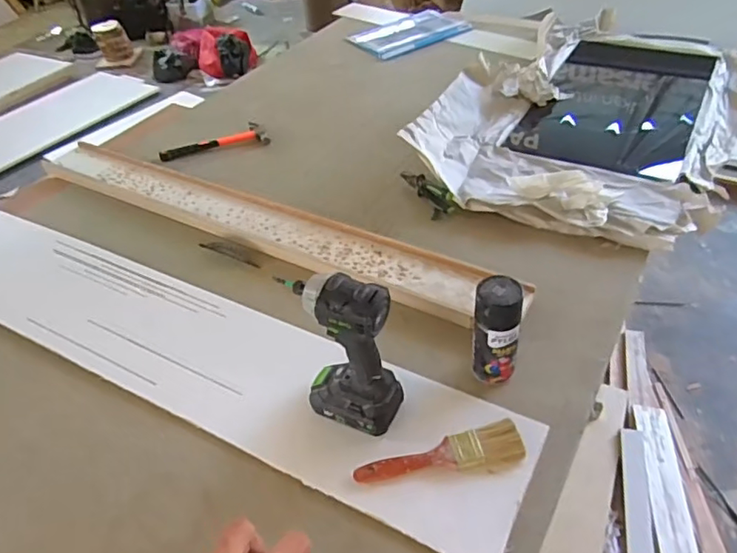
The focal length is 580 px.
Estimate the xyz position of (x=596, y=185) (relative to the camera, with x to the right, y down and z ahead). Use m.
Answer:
(0.427, -0.170, 1.067)

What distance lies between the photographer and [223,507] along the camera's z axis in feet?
2.41

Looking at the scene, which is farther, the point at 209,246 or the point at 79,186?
the point at 79,186

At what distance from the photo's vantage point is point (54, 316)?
1.00 metres

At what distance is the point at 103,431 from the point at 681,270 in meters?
1.90

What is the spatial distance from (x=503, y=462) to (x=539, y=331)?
262mm

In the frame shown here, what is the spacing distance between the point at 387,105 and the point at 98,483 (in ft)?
3.38

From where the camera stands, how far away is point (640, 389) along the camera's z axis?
1.66 meters

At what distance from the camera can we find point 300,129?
1.39 meters

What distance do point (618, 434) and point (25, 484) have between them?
1348 millimetres

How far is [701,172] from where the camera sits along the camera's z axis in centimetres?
122.5

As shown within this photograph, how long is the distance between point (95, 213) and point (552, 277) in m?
0.91

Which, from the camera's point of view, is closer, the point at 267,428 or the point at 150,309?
the point at 267,428

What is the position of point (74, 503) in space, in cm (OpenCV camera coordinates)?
(-36.6, 28.2, 74.2)

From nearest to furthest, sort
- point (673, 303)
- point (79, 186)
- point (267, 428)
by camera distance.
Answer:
point (267, 428), point (79, 186), point (673, 303)

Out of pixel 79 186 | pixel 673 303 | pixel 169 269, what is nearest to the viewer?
pixel 169 269

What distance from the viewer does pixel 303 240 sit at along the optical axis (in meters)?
1.08

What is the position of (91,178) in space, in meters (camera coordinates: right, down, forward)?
(-0.598, -0.212, 1.263)

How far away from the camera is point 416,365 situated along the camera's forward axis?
918mm

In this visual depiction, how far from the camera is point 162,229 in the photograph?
3.773ft

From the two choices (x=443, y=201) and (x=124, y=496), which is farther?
(x=443, y=201)

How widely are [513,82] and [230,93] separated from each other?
732mm

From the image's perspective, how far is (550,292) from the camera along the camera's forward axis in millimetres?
1008
